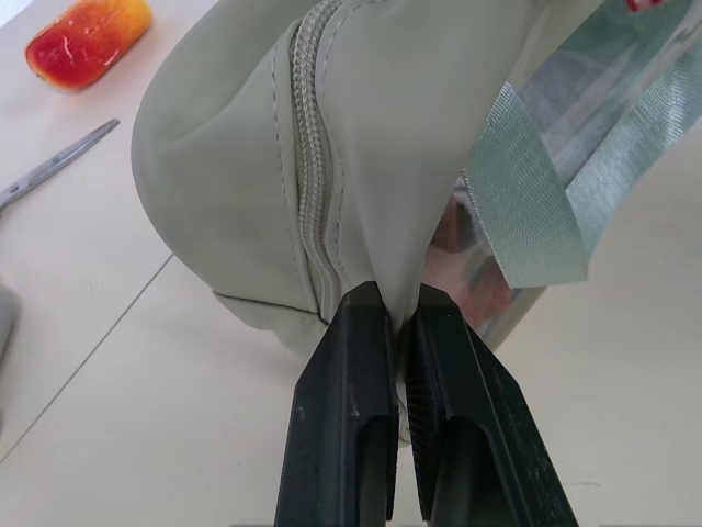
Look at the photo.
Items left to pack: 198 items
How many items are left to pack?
198 items

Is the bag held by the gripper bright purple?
No, it's grayish green.

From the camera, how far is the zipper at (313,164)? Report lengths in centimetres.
9.3

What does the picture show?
A black gripper pinches a soft pouch with a zipper above a pale tabletop, with a red and yellow fruit-like object and a pointed metal tool nearby.

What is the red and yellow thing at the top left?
It looks like a piece of fruit, possibly a toy one.

